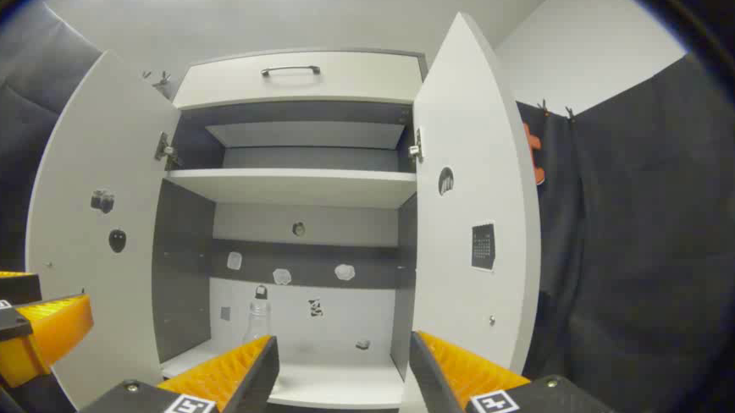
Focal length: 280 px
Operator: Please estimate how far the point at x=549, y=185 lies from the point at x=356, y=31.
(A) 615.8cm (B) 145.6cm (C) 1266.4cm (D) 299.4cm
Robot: B
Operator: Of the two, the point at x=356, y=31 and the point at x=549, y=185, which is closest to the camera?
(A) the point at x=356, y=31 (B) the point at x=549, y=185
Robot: B
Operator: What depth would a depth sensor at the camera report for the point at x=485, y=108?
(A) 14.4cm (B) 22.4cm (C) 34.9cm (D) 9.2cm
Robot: B
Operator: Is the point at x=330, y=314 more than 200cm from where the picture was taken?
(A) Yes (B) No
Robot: B
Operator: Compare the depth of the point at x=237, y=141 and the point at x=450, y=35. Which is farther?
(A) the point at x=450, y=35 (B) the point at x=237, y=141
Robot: B
